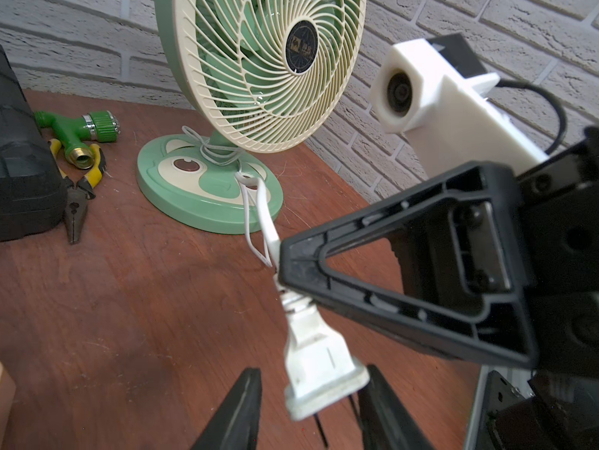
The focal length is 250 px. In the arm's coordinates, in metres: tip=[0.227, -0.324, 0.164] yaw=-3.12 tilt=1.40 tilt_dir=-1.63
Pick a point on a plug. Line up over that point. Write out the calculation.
Plug: at (319, 349)
Going straight down, the gripper lands at: (313, 370)
Gap right in the image ≈ -0.005 m, after correcting for the viewing angle (in raw pixels, the point is right of the landing spot)
Gap up in the image ≈ -0.001 m
Image right, in the arm's axes = (cos(yaw), sin(yaw)) = (cos(-3.12), sin(-3.12)) = (-1.000, -0.022)
Image up, in the arm's axes = (-sin(yaw), cos(yaw)) = (0.022, -1.000)
Move = gap right × image right + gap up × image up = -0.005 × (-1.000, -0.022) + (-0.001) × (0.022, -1.000) = (0.005, 0.001) m
Goal = tip + move = (0.227, -0.324) + (0.005, 0.001) = (0.232, -0.323) m
Length of the move = √(0.005² + 0.001²) = 0.005 m
Lined up to begin with (within 0.02 m)? 0.005 < 0.02, so yes
